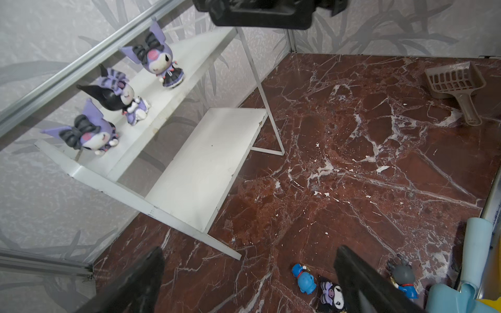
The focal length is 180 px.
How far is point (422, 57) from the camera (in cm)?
53.1
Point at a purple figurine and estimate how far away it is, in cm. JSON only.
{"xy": [155, 55], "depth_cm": 20.3}
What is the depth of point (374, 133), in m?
0.458
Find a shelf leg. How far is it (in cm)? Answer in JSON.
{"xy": [265, 99], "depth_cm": 39.0}
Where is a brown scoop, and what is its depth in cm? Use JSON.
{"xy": [456, 80], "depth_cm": 43.0}
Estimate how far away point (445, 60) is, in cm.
49.5
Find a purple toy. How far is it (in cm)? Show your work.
Pixel: (112, 91)
Edge pixels: (106, 108), (127, 79)
Size in the image = sqrt((127 - 106)**2 + (108 - 79)**2) = 36 px
True size ~ 3.9 cm
Distance from the camera = focal length * true size / size in the image = 180 * 3.9 / 36 = 19.5 cm
